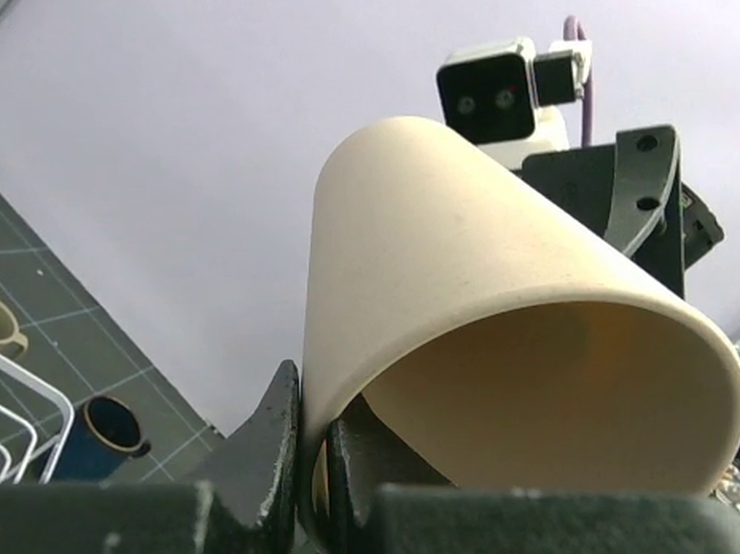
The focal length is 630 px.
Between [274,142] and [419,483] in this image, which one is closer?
[419,483]

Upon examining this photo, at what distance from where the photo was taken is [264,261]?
2.818 feet

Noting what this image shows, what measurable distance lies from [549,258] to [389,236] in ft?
0.117

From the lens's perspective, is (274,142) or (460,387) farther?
(274,142)

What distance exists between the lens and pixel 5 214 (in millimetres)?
802

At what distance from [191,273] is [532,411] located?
77.1 centimetres

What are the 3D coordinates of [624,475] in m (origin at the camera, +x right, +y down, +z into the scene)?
(0.057, 0.044, 0.140)

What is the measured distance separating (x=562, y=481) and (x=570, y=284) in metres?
0.074

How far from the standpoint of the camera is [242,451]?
0.302 feet

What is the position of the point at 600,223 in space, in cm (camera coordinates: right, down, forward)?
(9.2, -2.1, 25.9)

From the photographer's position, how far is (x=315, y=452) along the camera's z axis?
10.5cm

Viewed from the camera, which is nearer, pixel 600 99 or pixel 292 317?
pixel 600 99

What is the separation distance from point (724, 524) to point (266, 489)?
2.19 inches

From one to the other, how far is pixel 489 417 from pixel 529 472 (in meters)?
0.019

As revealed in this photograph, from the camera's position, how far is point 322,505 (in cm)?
11.0

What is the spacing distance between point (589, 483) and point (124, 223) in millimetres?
845

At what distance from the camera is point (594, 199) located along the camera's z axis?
0.264m

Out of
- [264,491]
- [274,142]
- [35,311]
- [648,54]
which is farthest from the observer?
[274,142]

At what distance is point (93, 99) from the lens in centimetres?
86.4

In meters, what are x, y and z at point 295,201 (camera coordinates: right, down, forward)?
(-0.102, -0.101, 0.844)

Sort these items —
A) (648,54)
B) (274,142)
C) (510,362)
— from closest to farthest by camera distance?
1. (510,362)
2. (648,54)
3. (274,142)

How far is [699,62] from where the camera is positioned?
2.465 feet

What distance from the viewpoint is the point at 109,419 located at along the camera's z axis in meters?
0.575
